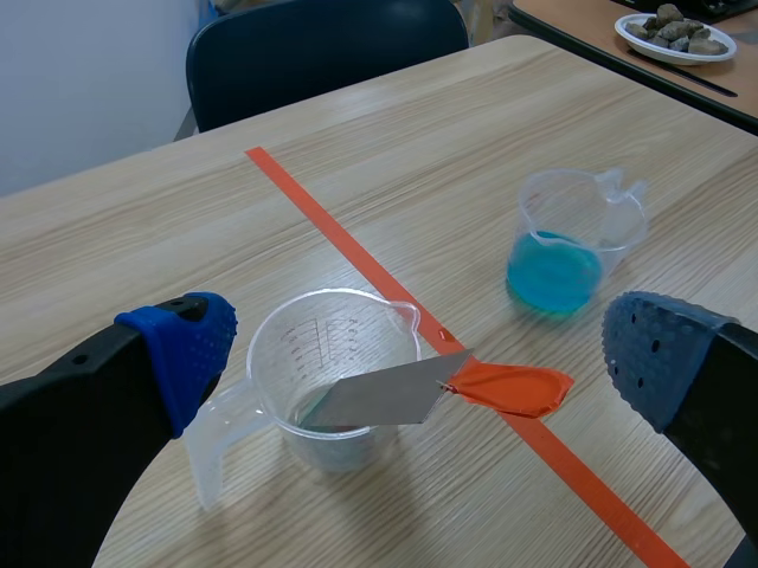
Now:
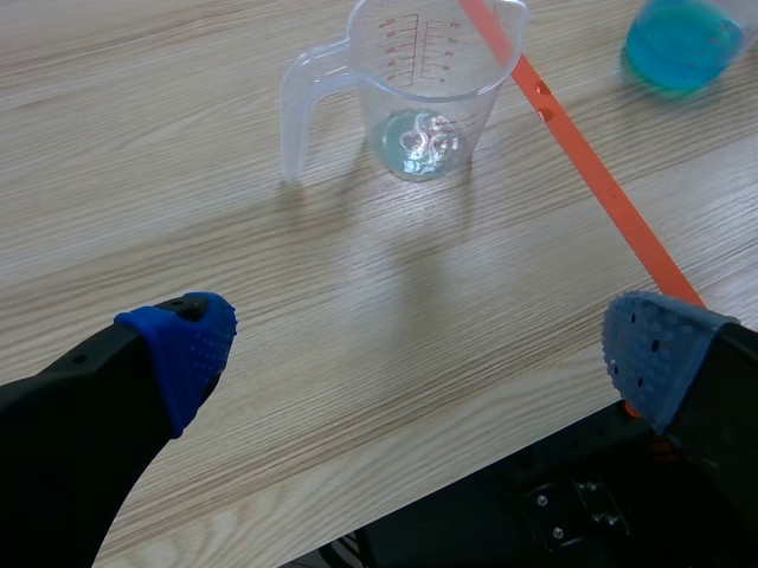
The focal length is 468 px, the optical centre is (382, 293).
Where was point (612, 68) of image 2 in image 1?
[503, 300]
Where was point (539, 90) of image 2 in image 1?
[443, 337]
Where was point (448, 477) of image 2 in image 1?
out of view
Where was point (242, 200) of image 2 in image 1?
[156, 544]
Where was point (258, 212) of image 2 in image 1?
[177, 555]
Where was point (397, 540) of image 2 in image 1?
out of view
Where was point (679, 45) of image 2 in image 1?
[553, 283]
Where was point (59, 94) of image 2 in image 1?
out of view
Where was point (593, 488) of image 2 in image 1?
out of view
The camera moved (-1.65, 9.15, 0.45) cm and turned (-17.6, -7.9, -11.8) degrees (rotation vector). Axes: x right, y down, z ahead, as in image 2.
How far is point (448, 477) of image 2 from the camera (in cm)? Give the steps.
In image 1: out of view, so can't triangulate
Depth ≈ 24.7 cm
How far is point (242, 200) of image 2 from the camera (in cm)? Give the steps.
In image 1: (156, 544)
Lens distortion: small
Corrected for the turn = (156, 544) rotated by (17.6, 7.9, 11.8) degrees = (221, 336)
Parallax in y = 336 - 200 = 136 px
Pixels from centre = 336 - 293 = 43 px
Depth = (focal length × move down - pixels from centre × move ahead) / parallax = (468 × 9.15 - 43 × 0.45) / 136 = (4282.2 - 19.35) / 136 = 4262.85 / 136 = 31.3 cm
